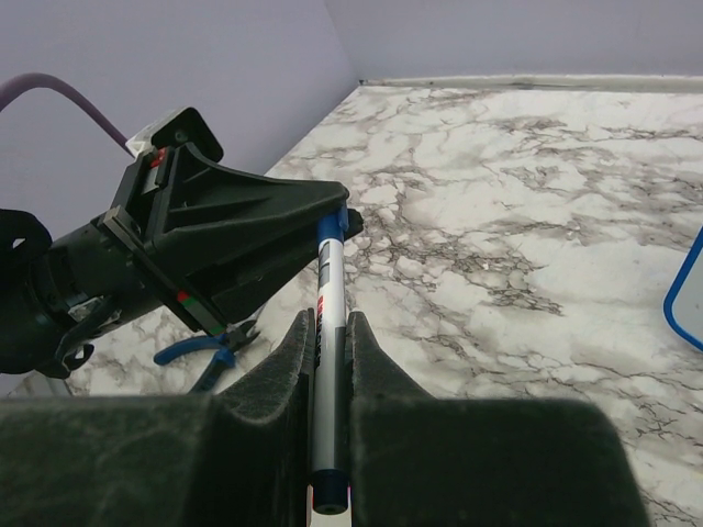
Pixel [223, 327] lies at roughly 8 inches from the camera.
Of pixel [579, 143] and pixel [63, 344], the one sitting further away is pixel [579, 143].
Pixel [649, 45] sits 20 inches from the camera.
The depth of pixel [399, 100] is 29 inches.
